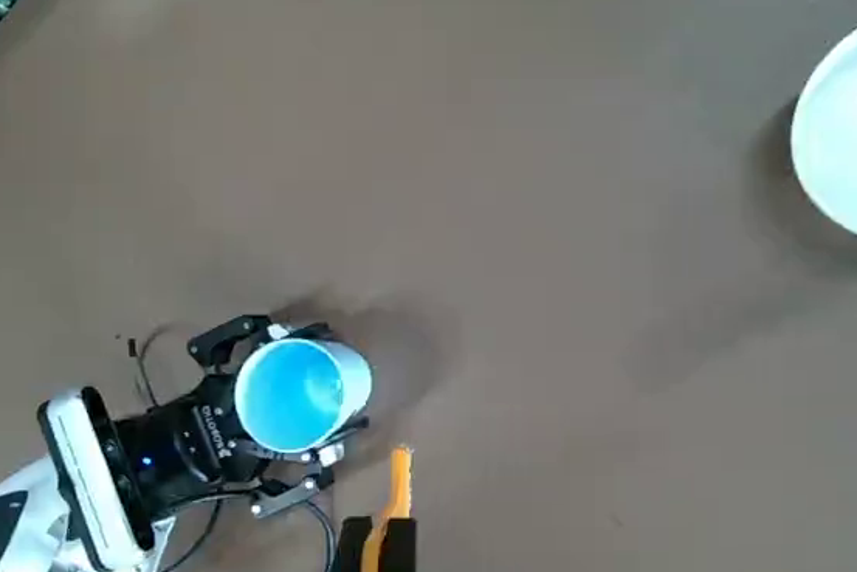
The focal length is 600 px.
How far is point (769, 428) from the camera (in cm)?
38.1
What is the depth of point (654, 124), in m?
0.383
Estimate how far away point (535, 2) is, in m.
0.397
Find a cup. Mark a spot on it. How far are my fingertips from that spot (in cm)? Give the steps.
Where the fingertips would meet: at (384, 543), depth ≈ 15.6 cm
Cup: at (299, 388), depth ≈ 40.9 cm
Forward = object depth − fingertip depth = 40.9 − 15.6 = 25.3 cm
Right of the fingertips ≈ -7.2 cm
Down from the fingertips ≈ -1.7 cm
Total distance = √(forward² + right² + down²) = √(25.3² + (-7.2)² + (-1.7)²) = 26.4 cm
